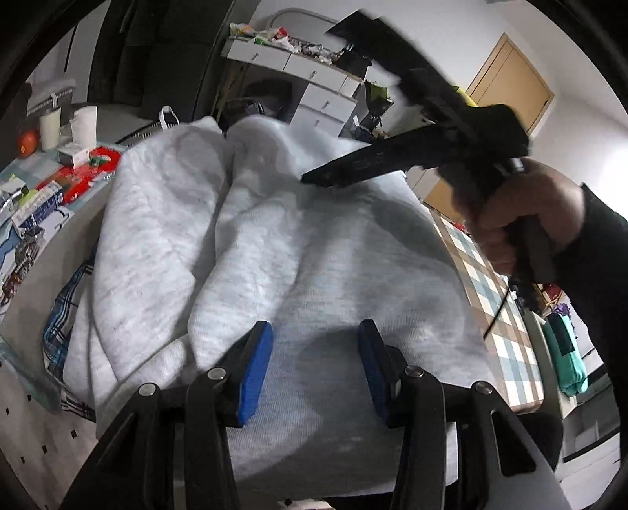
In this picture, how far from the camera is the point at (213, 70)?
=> about 110.4 cm
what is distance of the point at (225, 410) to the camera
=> about 6.3 cm
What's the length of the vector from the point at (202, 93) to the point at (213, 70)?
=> about 18.0 cm
